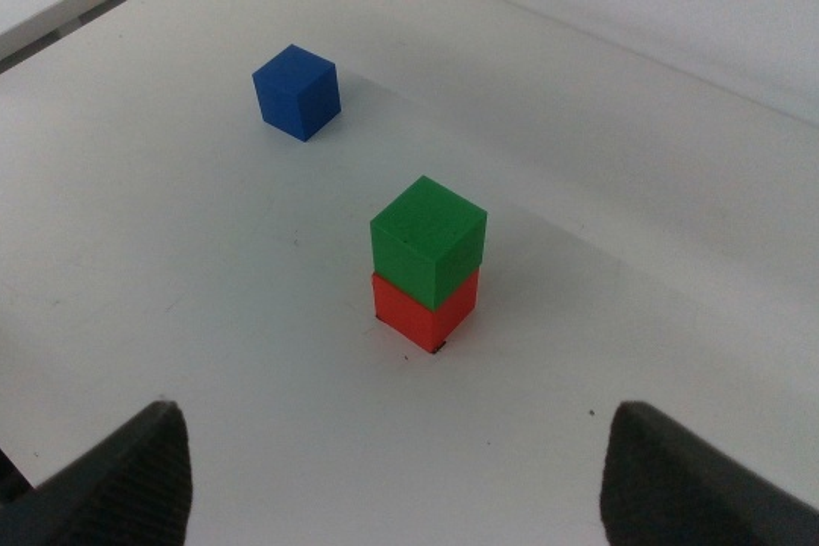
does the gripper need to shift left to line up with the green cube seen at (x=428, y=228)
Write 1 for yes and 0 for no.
0
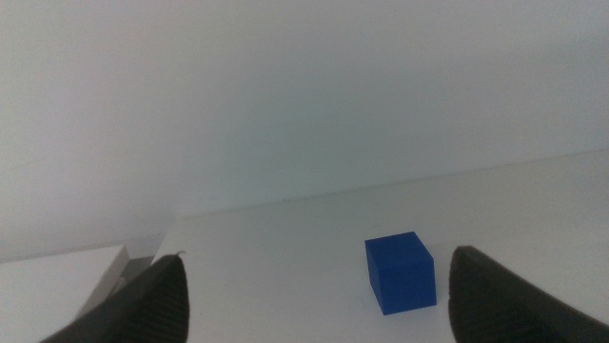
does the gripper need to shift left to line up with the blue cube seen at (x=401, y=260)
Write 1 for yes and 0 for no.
0
